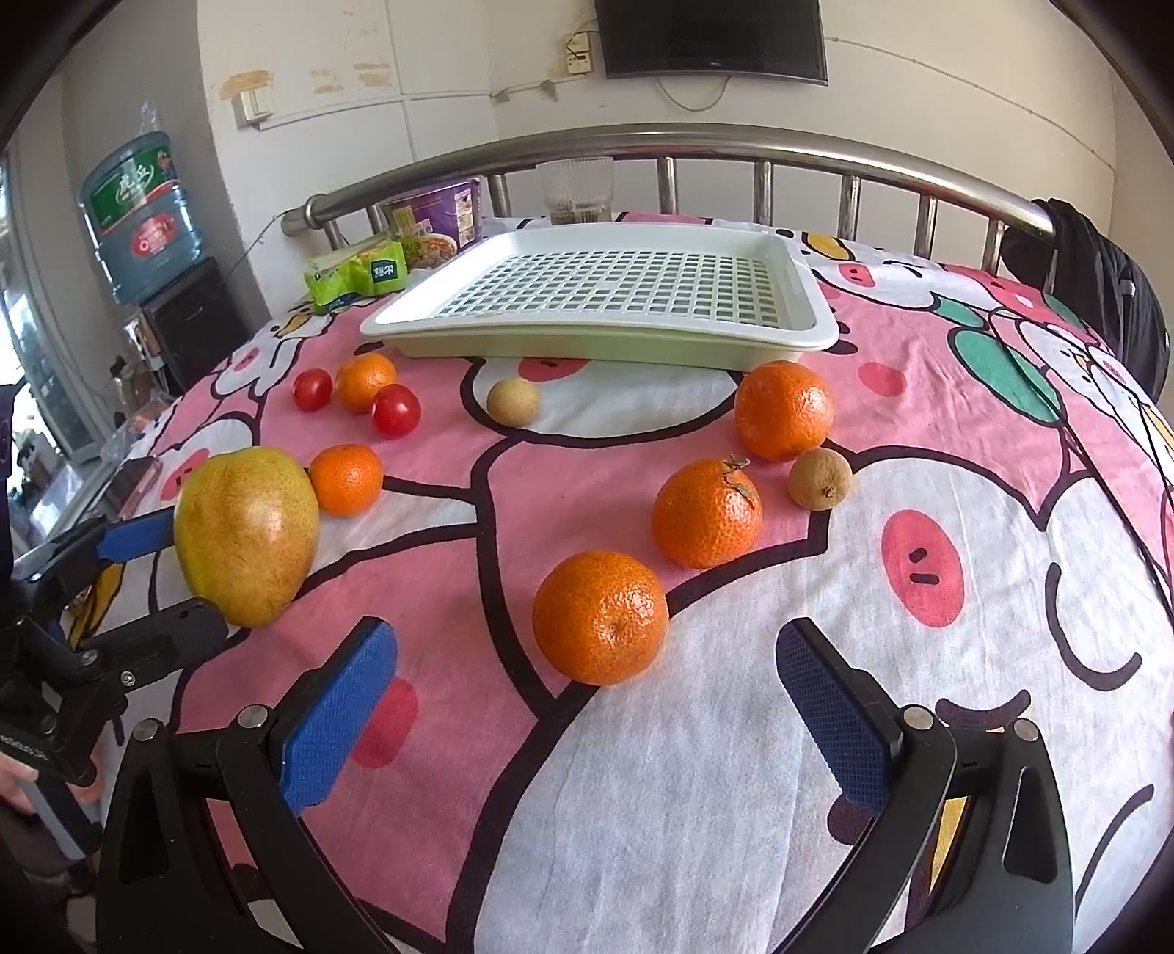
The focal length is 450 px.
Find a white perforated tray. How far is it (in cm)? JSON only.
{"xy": [588, 342], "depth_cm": 25.2}
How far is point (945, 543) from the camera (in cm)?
14.6
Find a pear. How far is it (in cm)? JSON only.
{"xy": [246, 536], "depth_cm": 13.0}
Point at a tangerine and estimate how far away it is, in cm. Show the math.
Location: (600, 617)
Edges: (533, 601), (665, 634)
Size in pixels = √((665 - 533)² + (634 - 601)²) = 136 px
Real size ≈ 3.8 cm
Distance from the camera = focal length · real size / size in pixels = 450 · 3.8 / 136 = 12.6 cm
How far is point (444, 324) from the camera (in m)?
0.25
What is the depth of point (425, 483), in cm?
20.6
